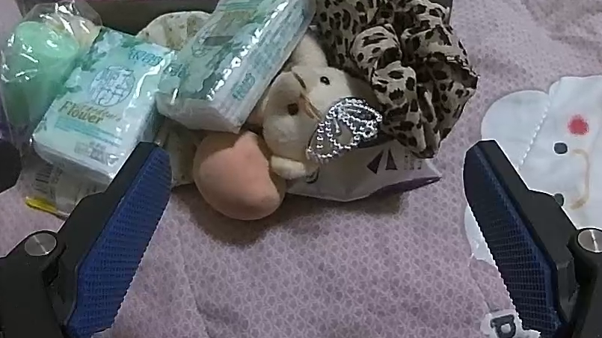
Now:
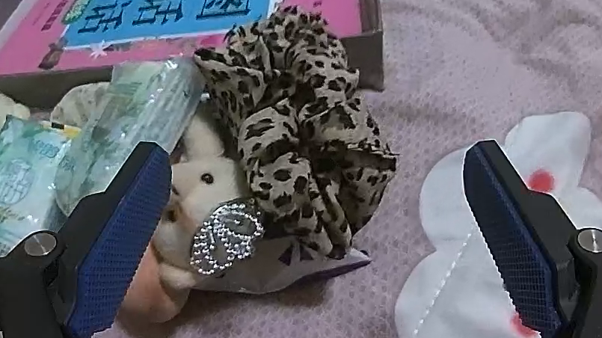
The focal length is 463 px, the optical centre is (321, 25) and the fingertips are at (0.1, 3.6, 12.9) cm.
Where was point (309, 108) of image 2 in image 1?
[410, 30]
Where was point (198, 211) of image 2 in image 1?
[321, 104]
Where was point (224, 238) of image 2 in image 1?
[349, 123]
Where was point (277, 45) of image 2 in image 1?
out of view
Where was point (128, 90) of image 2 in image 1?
[247, 5]
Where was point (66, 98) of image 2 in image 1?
[153, 23]
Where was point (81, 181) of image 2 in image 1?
[204, 77]
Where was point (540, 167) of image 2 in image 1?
[577, 113]
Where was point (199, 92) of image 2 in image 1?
[311, 14]
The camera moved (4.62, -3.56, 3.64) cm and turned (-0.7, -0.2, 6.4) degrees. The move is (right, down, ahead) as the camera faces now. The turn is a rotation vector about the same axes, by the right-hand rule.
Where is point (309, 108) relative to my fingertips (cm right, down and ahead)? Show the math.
Match in image 1: (410, 30)
Lens distortion: small
With the camera's turn undone = (410, 30) rotated by (0.7, 0.2, -6.4) degrees = (411, 14)
Shift in x = 411 − 309 = 102 px
Pixels from centre = 411 − 321 = 90 px
Depth = (focal length × move right − pixels from centre × move ahead) ÷ shift = (463 × 4.62 − 90 × 3.64) ÷ 102 = (2139.06 − 327.6) ÷ 102 = 1811.46 ÷ 102 = 17.8 cm
Right of the camera = (x − centre x) × depth ÷ focal length = (309 − 321) × 17.8 ÷ 463 = -0.5 cm
Down from the camera = (y − centre y) × depth ÷ focal length = (108 − 25) × 17.8 ÷ 463 = 3.2 cm
From the fingertips = (right, down, depth) − fingertips = (-0.5, 3.2, 17.8) − (0.1, 3.6, 12.9) = (-0.6, -0.4, 4.9) cm
Is that point where the fingertips would close? no
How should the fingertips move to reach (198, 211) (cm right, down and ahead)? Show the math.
Match in image 1: (321, 104)
Lens distortion: too large to triangulate
Depth ≈ 14.5 cm
Right of the camera ≈ -4.2 cm
Down from the camera ≈ 6.4 cm
From the fingertips = (right, down, depth) − fingertips = (-4.2, 6.4, 14.5) − (0.1, 3.6, 12.9) = (-4.3, 2.8, 1.6) cm
Is that point where the fingertips would close? no
